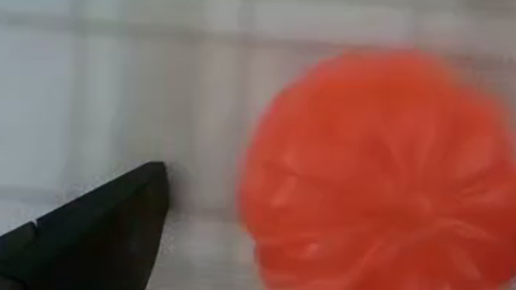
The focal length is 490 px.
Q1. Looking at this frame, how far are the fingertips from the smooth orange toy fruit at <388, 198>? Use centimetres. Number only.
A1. 3.8

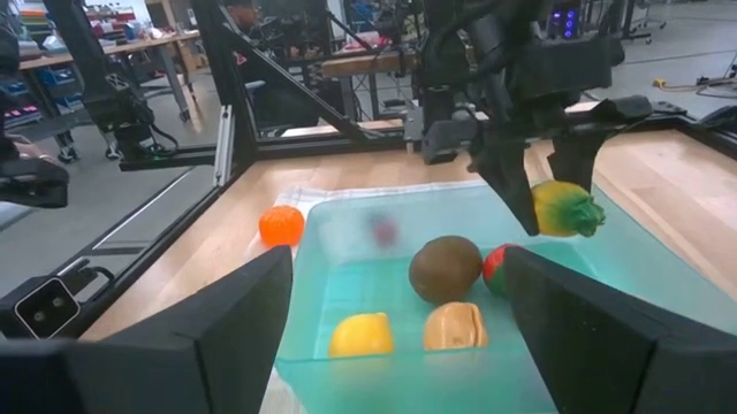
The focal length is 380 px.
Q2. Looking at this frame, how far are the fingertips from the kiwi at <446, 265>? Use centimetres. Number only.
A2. 19.7

